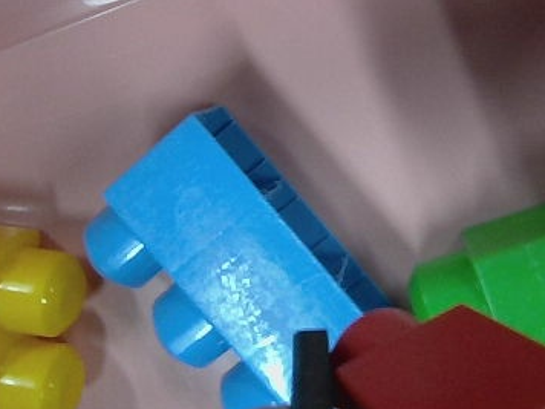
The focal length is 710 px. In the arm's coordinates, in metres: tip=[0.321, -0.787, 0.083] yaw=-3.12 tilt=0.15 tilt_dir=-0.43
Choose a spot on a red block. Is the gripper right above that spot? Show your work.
Red block: at (470, 379)
Spot straight below the gripper: (357, 375)
Offset right in the image ~ 0.022 m
Offset up in the image ~ 0.014 m
Image right, in the arm's axes = (cos(yaw), sin(yaw)) = (cos(-3.12), sin(-3.12)) = (-1.000, -0.022)
Image up, in the arm's axes = (-sin(yaw), cos(yaw)) = (0.022, -1.000)
Move = offset right * image right + offset up * image up = 0.022 * (-1.000, -0.022) + 0.014 * (0.022, -1.000) = (-0.022, -0.014) m
New position = tip + move = (0.321, -0.787) + (-0.022, -0.014) = (0.299, -0.801) m
Distance to move = sqrt((-0.022)**2 + (-0.014)**2) = 0.026 m
Lined up (within 0.02 m)? 0.026 >= 0.02, so no
